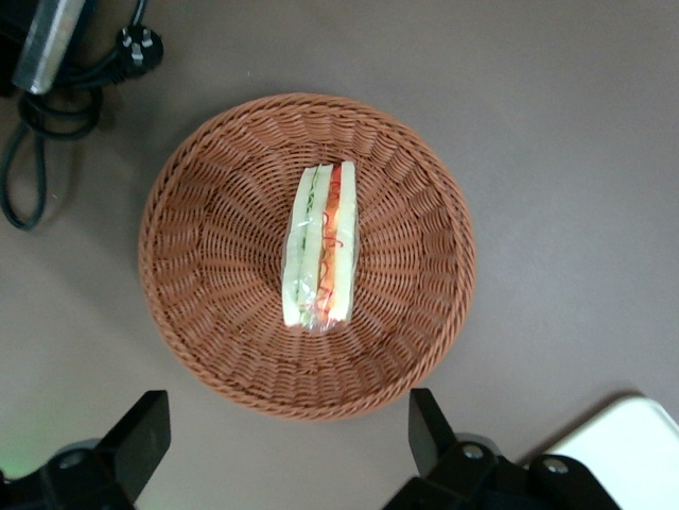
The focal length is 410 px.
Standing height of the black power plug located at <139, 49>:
3.2 cm
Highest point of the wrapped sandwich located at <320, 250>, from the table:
13.3 cm
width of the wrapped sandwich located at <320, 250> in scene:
5.5 cm
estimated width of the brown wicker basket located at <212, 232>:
28.9 cm
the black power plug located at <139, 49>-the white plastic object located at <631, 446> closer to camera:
the black power plug
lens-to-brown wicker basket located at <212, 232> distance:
39.4 cm
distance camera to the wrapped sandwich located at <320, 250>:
31.1 cm
